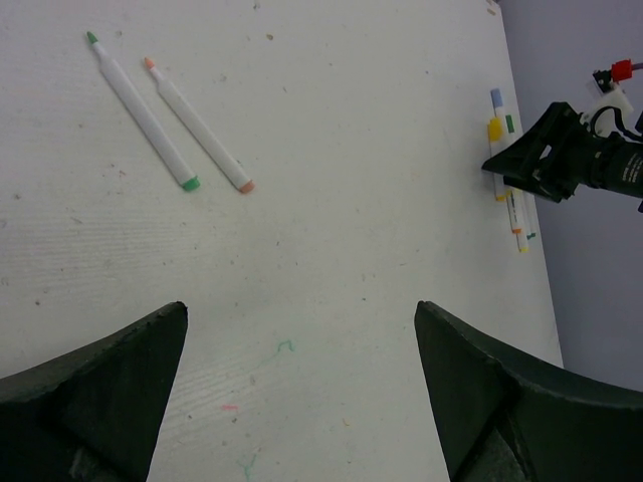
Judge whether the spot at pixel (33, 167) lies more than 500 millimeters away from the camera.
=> no
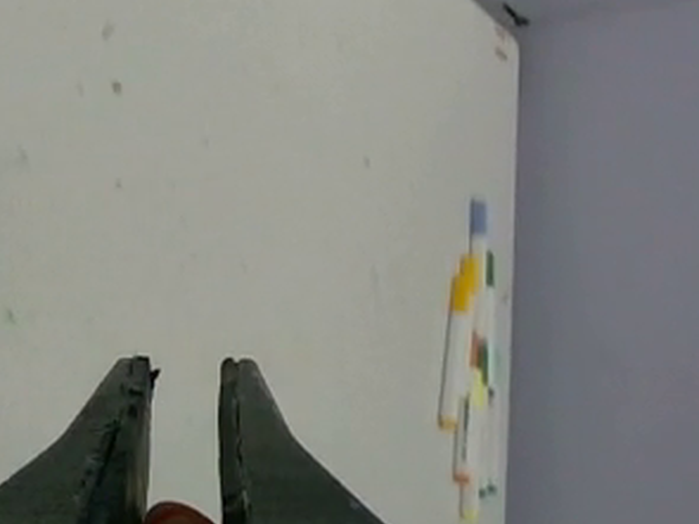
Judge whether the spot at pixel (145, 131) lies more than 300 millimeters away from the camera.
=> yes
